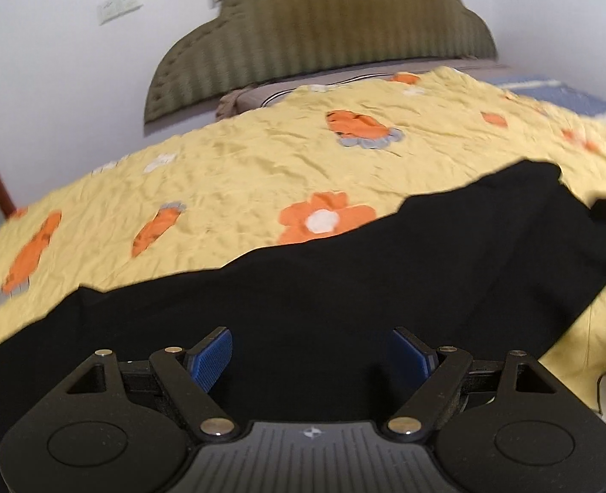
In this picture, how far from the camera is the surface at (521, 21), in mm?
1268 millimeters
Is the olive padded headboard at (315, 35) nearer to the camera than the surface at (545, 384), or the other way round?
the surface at (545, 384)
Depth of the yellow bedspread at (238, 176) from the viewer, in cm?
40.8 centimeters
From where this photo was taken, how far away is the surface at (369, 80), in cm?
79.1 centimeters
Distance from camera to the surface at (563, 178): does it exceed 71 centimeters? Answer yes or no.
no
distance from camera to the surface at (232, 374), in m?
0.184 meters
